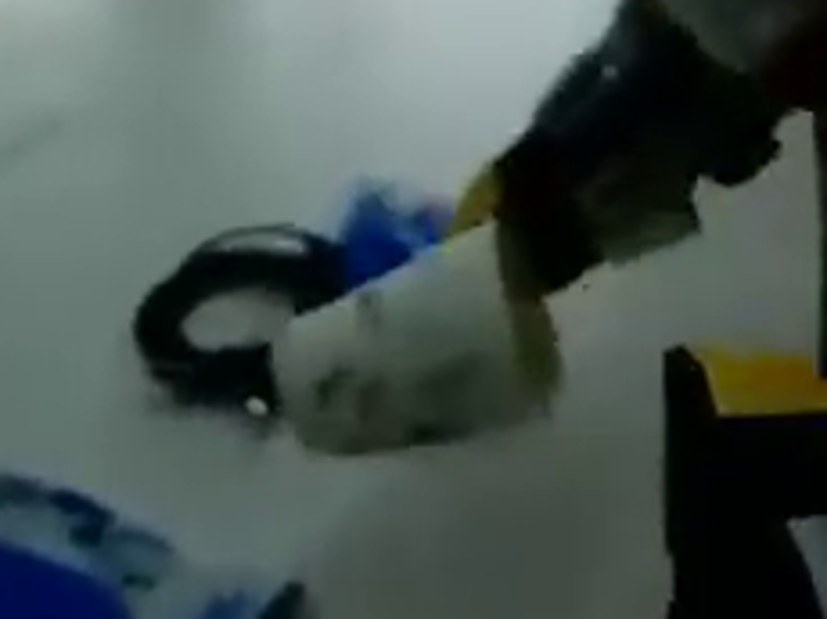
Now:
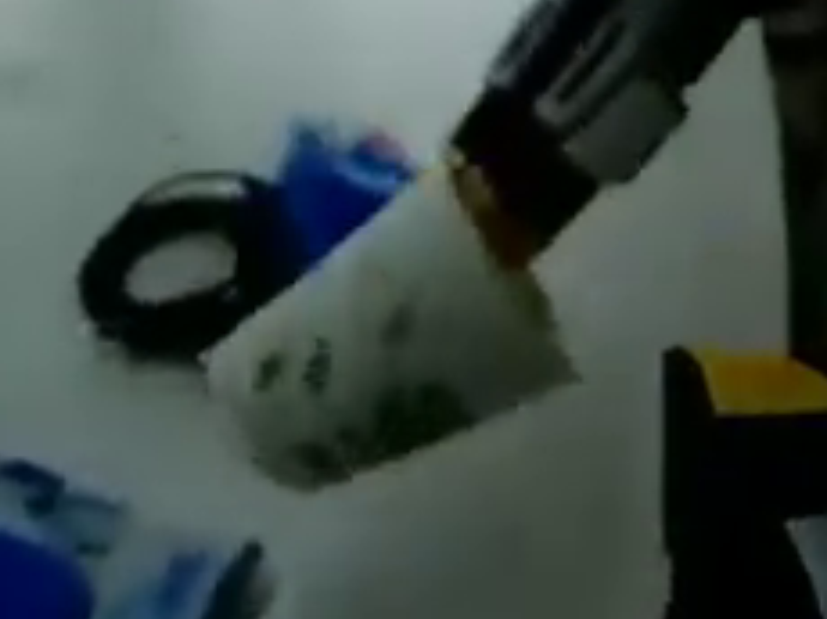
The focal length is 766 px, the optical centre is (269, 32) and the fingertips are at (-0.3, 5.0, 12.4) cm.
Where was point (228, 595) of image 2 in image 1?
out of view
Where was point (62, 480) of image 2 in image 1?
[111, 513]
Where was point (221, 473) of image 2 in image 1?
[267, 518]
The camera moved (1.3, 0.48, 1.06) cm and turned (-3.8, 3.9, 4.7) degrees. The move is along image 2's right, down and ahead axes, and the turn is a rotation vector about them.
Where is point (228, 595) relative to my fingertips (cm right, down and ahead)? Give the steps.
Same point in image 1: out of view, so can't triangulate
Estimated depth ~ 19.2 cm
Right of the camera ~ -1.3 cm
Down from the camera ~ 17.6 cm
From the fingertips = (right, down, depth) - fingertips = (-1.3, 17.6, 19.2) - (-0.3, 5.0, 12.4) = (-1.0, 12.6, 6.8) cm
Would the fingertips close on that exact spot? no
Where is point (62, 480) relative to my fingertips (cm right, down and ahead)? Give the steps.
Same point in image 1: (111, 513)
Lens distortion: too large to triangulate
Estimated depth ~ 23.9 cm
Right of the camera ~ -7.6 cm
Down from the camera ~ 16.4 cm
From the fingertips = (right, down, depth) - fingertips = (-7.6, 16.4, 23.9) - (-0.3, 5.0, 12.4) = (-7.3, 11.4, 11.5) cm
Would the fingertips close on that exact spot? no
